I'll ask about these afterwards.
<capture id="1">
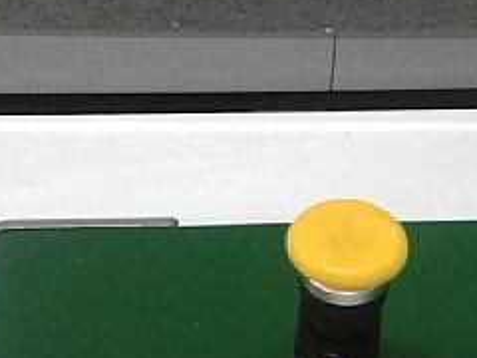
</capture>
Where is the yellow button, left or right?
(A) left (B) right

(B) right

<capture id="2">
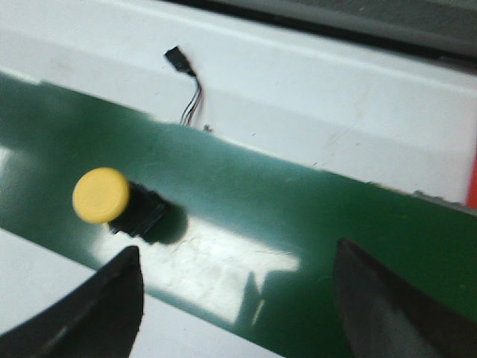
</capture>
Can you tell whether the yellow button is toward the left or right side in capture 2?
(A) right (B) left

(B) left

